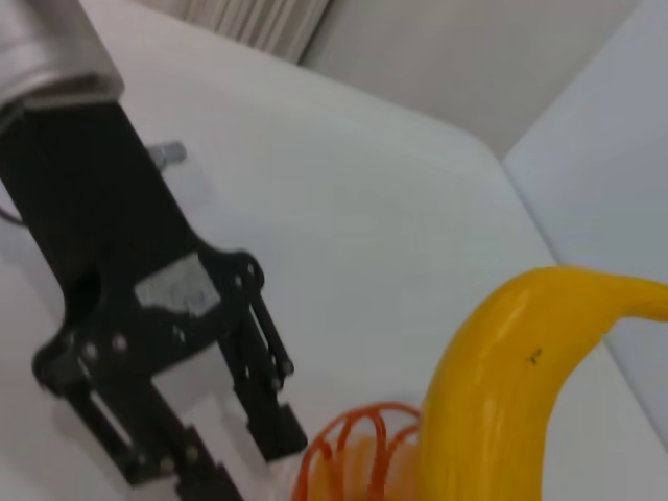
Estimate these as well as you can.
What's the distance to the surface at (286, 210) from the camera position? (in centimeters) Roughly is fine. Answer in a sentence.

From the lens, the surface at (286, 210) is about 41 cm away.

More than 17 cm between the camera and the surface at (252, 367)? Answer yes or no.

Yes.

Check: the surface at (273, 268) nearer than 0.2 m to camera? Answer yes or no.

No.

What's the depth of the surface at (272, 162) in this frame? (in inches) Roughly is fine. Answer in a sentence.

The surface at (272, 162) appears at a camera distance of 18 in.

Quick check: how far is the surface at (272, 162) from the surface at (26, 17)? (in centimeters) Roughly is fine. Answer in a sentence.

The surface at (26, 17) lies at a distance from the surface at (272, 162) of about 25 cm.

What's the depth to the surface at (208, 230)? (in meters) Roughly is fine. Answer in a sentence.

The surface at (208, 230) appears at a camera distance of 0.36 m.

